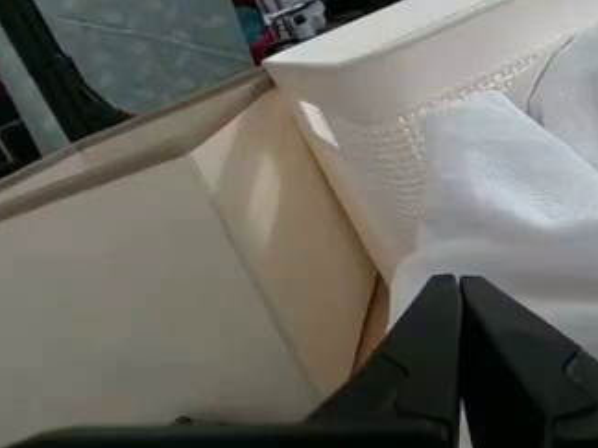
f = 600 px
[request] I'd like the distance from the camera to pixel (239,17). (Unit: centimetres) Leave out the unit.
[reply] 111.6
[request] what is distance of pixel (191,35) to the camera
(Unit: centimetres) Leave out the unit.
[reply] 112.5
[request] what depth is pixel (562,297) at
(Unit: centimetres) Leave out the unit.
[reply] 15.0
